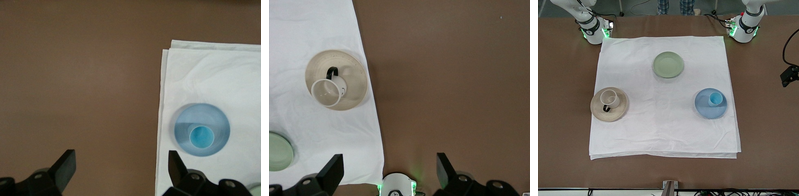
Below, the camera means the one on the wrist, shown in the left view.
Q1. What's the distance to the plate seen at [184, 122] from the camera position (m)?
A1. 0.59

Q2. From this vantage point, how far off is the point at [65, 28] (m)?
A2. 0.62

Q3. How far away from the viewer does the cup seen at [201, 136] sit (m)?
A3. 0.56

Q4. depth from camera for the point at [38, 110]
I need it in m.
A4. 0.65

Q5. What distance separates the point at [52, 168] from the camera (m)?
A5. 0.12

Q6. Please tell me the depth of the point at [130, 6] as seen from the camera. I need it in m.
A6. 0.59

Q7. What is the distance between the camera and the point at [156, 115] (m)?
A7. 0.61

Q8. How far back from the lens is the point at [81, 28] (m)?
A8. 0.62

